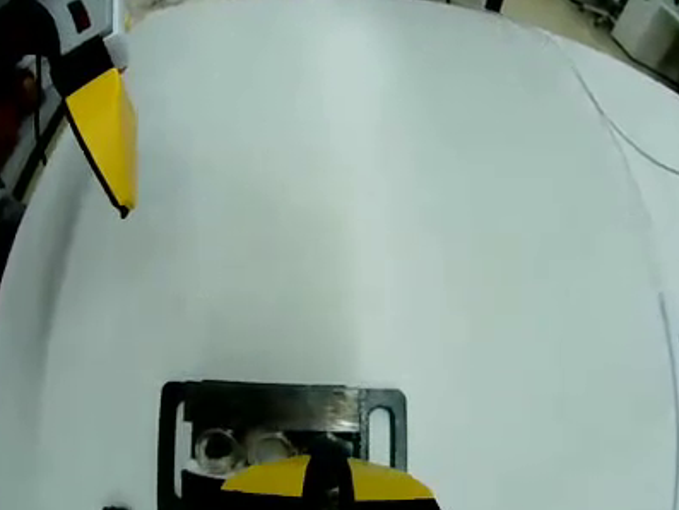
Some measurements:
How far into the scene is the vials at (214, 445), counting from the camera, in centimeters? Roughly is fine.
13
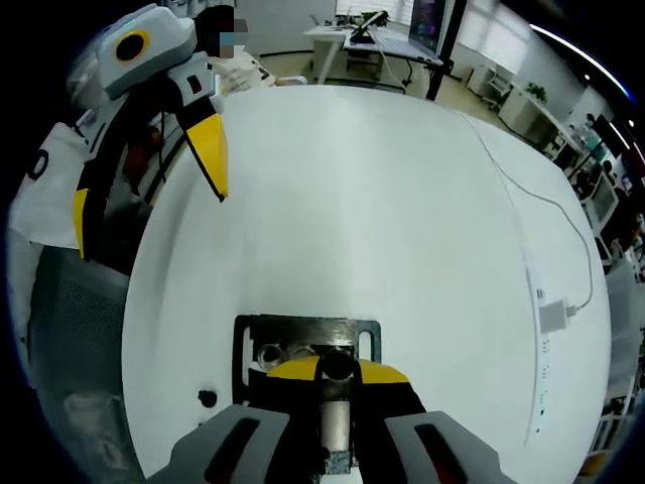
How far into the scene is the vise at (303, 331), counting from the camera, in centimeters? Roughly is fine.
15
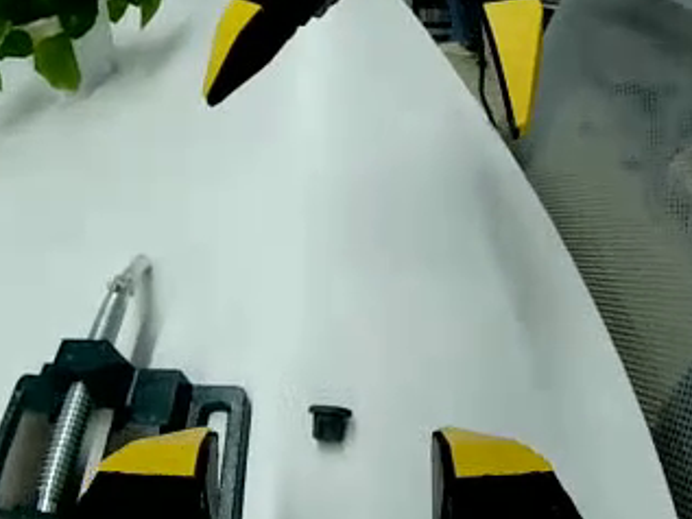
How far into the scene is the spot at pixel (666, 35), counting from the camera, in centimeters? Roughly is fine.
22
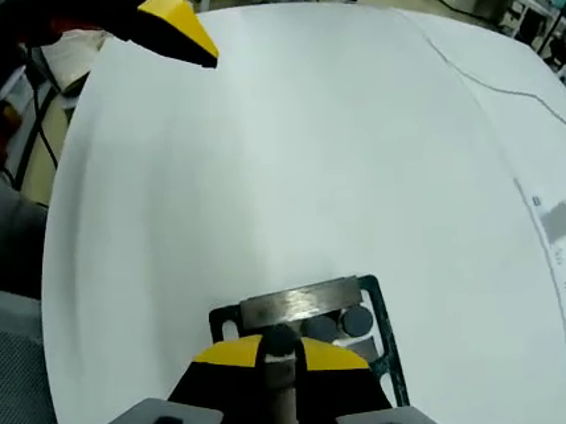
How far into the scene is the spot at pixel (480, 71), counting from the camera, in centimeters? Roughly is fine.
38
